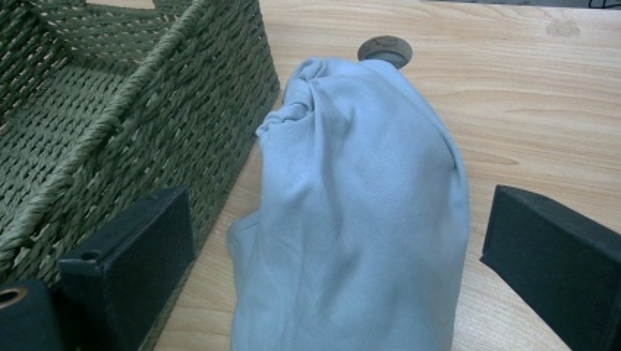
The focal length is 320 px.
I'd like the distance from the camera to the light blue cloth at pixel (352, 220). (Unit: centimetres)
That's 13.4 centimetres.
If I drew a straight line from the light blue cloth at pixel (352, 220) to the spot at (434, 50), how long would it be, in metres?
0.228 metres
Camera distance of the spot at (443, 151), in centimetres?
Its depth is about 17.0 centimetres.
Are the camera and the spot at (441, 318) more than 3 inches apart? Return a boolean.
True
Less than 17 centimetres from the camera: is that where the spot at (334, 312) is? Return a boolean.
True
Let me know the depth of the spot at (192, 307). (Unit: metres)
Roughly 0.205 metres.
